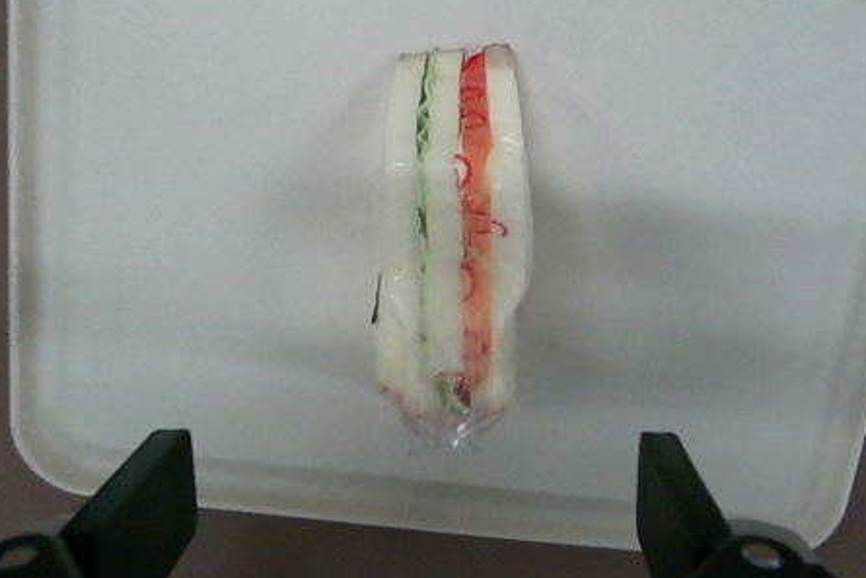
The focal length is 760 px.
The end effector points straight at the sandwich after shifting 0.4 cm right and 2.3 cm up.
Projected onto the approach axis, the distance from the fingertips to the sandwich comes to 8.2 cm.
